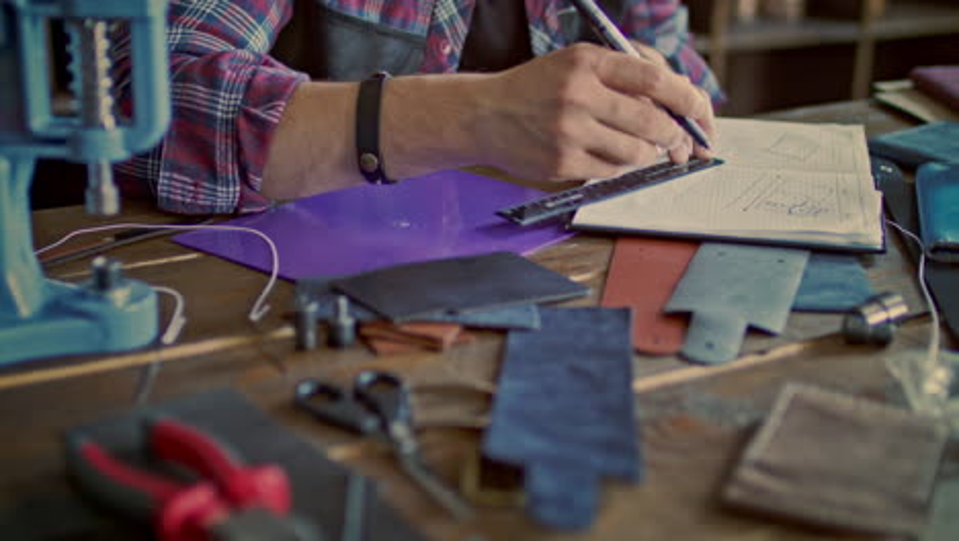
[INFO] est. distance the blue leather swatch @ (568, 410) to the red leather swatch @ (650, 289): 17.5 cm
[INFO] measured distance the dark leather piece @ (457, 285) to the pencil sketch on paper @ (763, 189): 28.1 cm
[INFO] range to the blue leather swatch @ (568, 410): 73.6 cm
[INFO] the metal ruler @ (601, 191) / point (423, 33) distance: 33.5 cm
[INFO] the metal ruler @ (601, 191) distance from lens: 104.2 cm
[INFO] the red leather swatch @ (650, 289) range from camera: 89.2 cm
